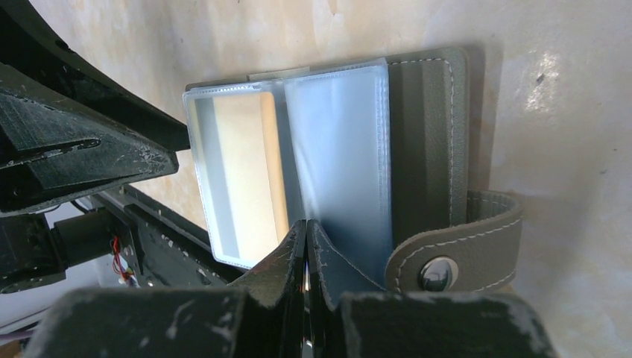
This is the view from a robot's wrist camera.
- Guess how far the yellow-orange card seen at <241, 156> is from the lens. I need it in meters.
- Around 0.152 meters
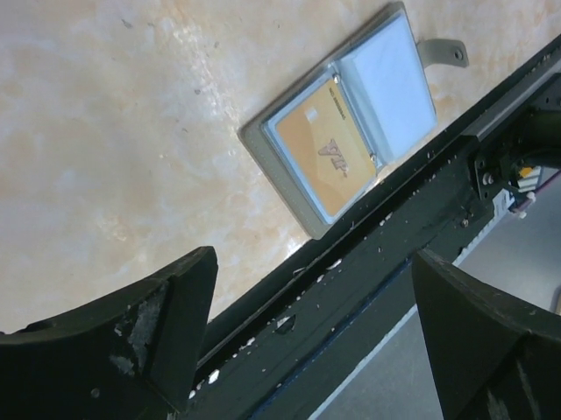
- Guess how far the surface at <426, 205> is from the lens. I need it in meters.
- Around 0.358 meters
